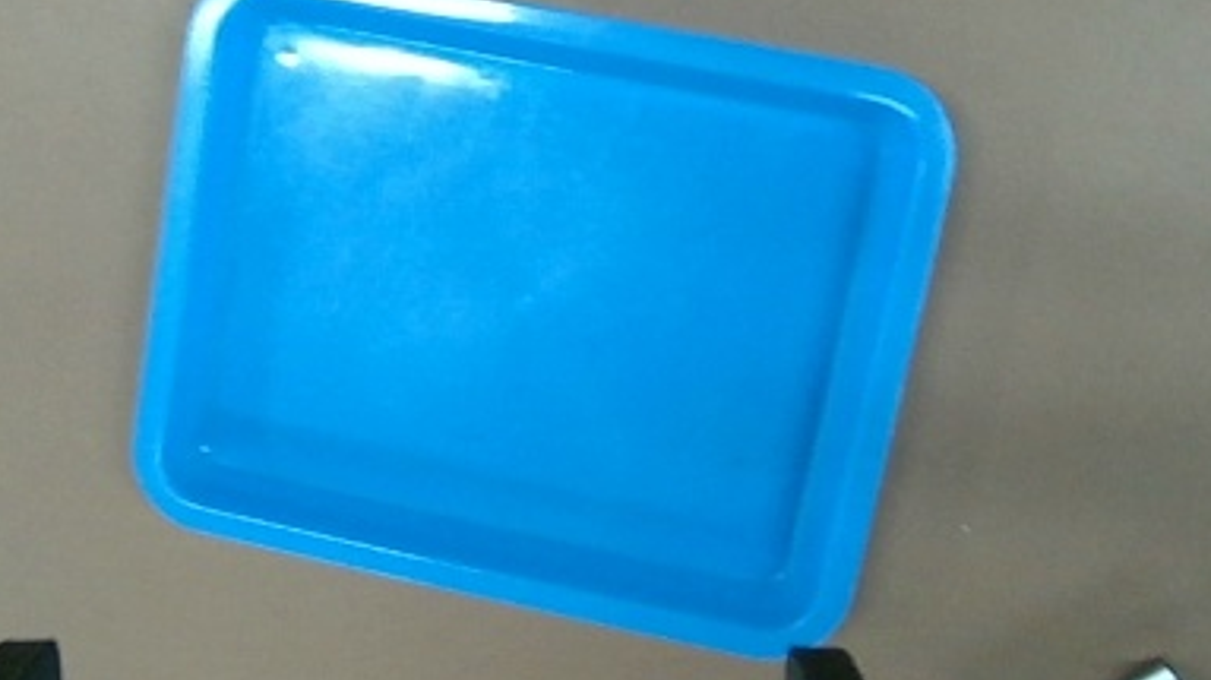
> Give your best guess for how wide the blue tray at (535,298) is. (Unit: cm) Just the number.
33.2
